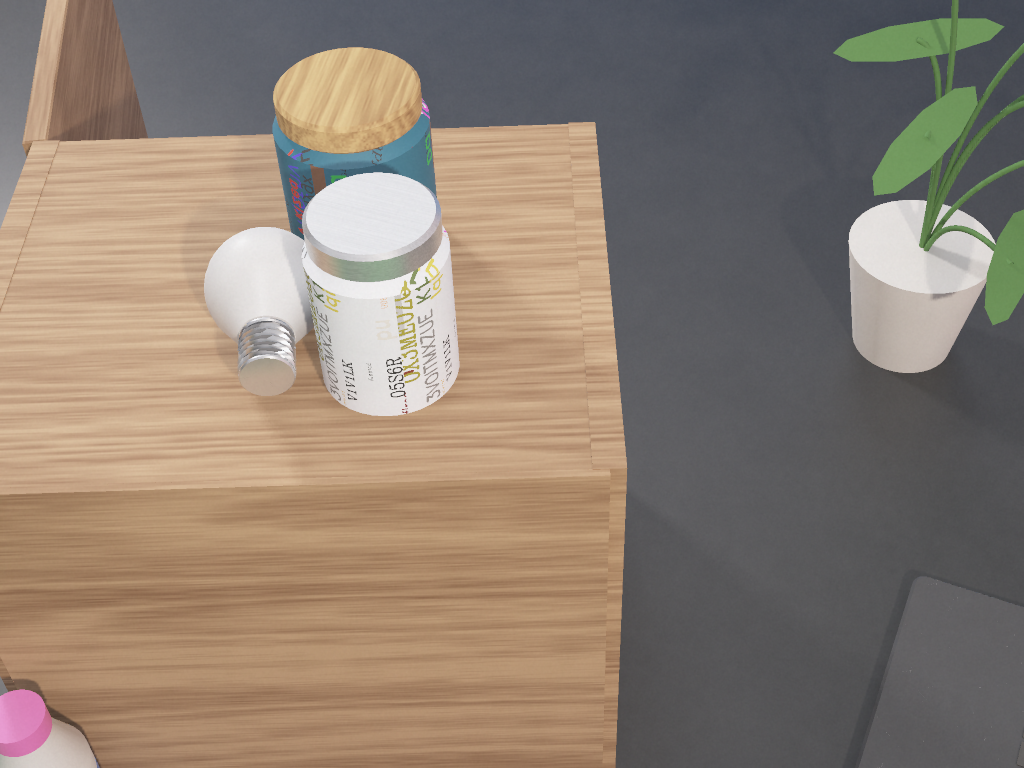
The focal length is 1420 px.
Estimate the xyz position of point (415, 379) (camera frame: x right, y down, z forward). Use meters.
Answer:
(-0.042, -0.002, 0.625)

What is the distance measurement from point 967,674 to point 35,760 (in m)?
0.534

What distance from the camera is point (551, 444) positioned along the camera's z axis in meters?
0.630

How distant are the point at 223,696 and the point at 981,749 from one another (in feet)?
1.420

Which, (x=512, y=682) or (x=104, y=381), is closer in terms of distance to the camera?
(x=104, y=381)

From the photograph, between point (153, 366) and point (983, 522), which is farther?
point (983, 522)

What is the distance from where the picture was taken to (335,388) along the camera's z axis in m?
0.639

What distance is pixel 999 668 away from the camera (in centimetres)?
86.2

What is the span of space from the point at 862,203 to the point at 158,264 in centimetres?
67.3

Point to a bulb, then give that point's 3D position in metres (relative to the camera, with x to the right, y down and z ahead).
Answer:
[261,304], at (-0.112, -0.035, 0.635)

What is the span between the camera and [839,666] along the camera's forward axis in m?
0.880

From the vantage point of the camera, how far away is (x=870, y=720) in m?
0.841

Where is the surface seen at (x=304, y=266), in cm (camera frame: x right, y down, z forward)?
(-8.8, -5.0, 60.2)

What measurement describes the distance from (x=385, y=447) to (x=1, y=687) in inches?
15.79

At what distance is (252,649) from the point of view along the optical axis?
0.708m

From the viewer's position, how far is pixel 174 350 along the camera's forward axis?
2.231 feet

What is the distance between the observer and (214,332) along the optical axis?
2.256 ft

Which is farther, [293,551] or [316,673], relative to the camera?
[316,673]
